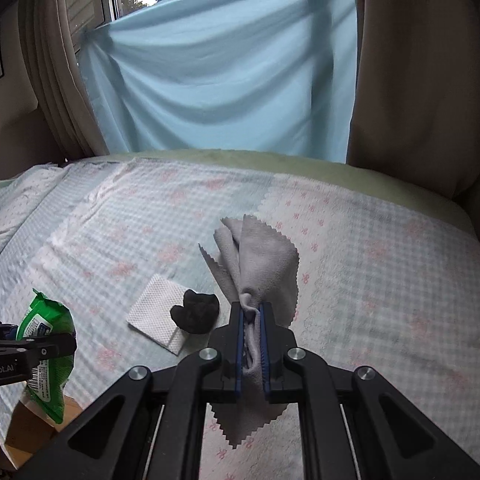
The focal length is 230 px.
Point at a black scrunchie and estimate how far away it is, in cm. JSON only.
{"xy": [195, 312], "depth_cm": 26.6}
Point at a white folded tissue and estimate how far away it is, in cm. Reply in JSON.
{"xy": [155, 314], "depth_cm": 30.7}
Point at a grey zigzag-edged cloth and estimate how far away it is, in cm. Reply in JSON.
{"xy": [264, 266], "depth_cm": 13.8}
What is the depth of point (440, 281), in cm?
27.5
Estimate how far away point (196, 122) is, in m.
0.782
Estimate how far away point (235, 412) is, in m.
0.098
